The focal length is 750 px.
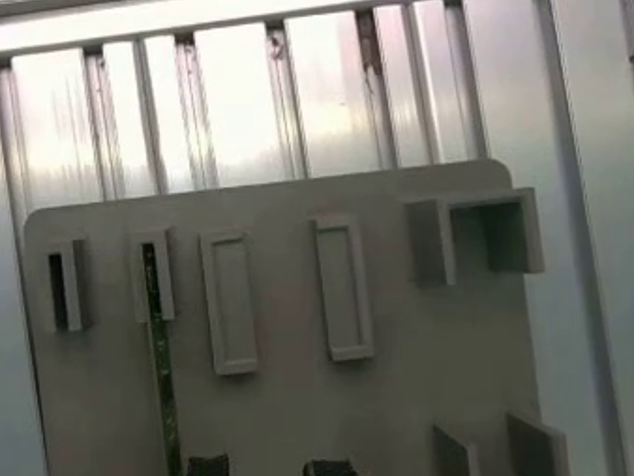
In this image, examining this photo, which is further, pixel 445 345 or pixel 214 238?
pixel 445 345

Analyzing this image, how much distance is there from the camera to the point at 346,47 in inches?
12.79

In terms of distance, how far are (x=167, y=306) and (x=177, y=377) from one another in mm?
39

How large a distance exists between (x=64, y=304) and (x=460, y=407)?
0.169 meters

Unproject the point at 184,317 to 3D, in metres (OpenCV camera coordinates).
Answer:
(-0.055, 0.033, 0.305)

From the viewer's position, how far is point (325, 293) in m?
0.308

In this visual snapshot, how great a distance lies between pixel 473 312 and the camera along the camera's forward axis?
32.5 centimetres

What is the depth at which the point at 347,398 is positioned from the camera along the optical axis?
0.316m

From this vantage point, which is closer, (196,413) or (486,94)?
(196,413)

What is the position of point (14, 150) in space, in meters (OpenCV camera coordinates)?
(-0.130, -0.037, 0.305)

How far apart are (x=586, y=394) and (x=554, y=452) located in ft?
0.184

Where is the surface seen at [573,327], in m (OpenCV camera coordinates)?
(0.110, 0.038, 0.340)

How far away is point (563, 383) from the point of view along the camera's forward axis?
1.111 feet

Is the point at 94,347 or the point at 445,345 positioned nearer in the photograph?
the point at 94,347

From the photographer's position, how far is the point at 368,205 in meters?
0.317

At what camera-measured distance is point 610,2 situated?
34.4 cm

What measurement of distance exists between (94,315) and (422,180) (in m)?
0.149

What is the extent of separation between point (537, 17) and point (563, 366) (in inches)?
6.07

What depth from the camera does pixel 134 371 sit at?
302 millimetres

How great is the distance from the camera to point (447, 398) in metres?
0.323

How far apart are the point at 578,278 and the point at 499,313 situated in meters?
0.042
